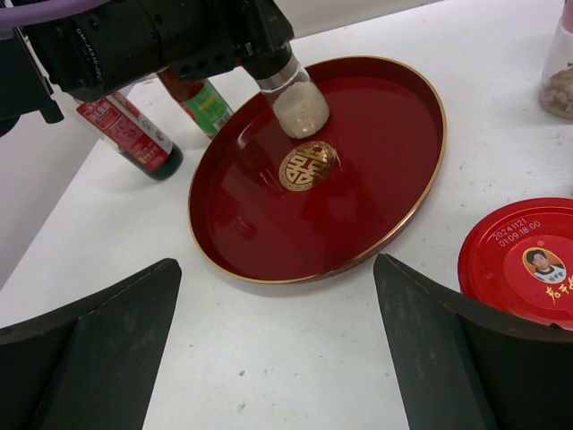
(1) is the gold emblem thinner than 38 mm across
Solution: no
(2) I want to know how far the plate located at 285,210 is from the camera. Measure in millimetres.
Solution: From the look of it, the plate located at 285,210 is 384 mm from the camera.
(3) Tell me the distance between the camera and the gold emblem. Measure in millimetres.
Solution: The gold emblem sits 404 mm from the camera.
